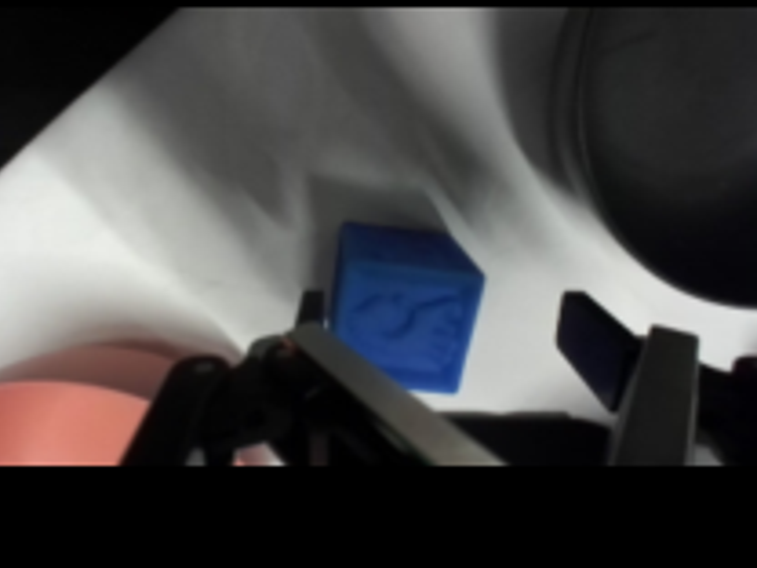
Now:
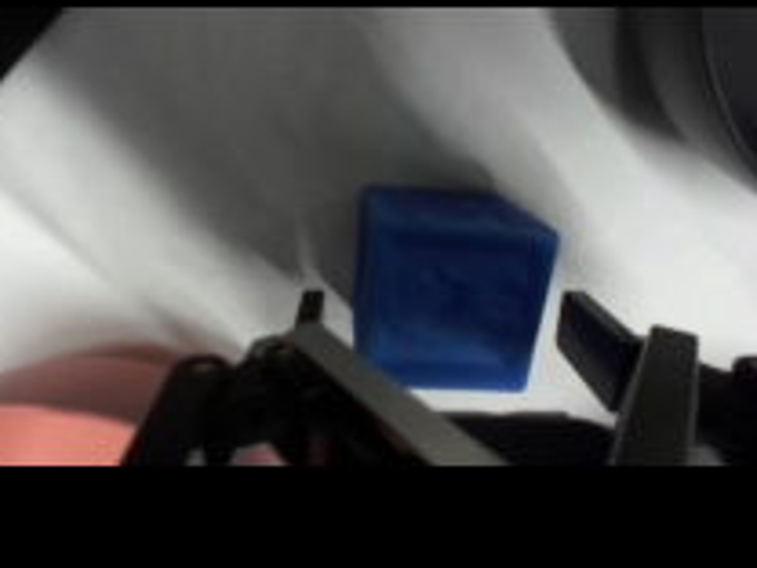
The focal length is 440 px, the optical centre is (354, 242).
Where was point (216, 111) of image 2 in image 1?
[227, 155]
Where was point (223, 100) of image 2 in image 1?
[234, 147]
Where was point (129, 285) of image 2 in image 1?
[144, 289]
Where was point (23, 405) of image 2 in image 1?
[66, 382]
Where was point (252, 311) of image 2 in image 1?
[245, 317]
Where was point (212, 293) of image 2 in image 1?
[213, 299]
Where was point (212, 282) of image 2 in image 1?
[213, 290]
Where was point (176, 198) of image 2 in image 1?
[189, 221]
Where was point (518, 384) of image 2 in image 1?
[450, 386]
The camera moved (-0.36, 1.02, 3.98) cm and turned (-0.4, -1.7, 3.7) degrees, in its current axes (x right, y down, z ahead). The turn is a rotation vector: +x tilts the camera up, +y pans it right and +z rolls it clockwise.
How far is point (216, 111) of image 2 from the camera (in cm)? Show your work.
In image 1: (227, 155)
Lens distortion: small
Corrected for the turn = (227, 155) rotated by (0.4, 1.7, -3.7) degrees = (235, 160)
Disparity in y = 160 − 111 = 49 px
Pixels from centre = 160 − 242 = -82 px
Depth = (focal length × move down − pixels from centre × move ahead) ÷ disparity = (440 × 1.02 − (-82) × 3.98) ÷ 49 = (448.8 − (-326.36)) ÷ 49 = 775.16 ÷ 49 = 15.8 cm
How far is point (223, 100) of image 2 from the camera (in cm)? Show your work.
In image 1: (234, 147)
Lens distortion: small
Corrected for the turn = (234, 147) rotated by (0.4, 1.7, -3.7) degrees = (242, 152)
Disparity in y = 152 − 100 = 52 px
Pixels from centre = 152 − 242 = -90 px
Depth = (focal length × move down − pixels from centre × move ahead) ÷ disparity = (440 × 1.02 − (-90) × 3.98) ÷ 52 = (448.8 − (-358.2)) ÷ 52 = 807 ÷ 52 = 15.5 cm
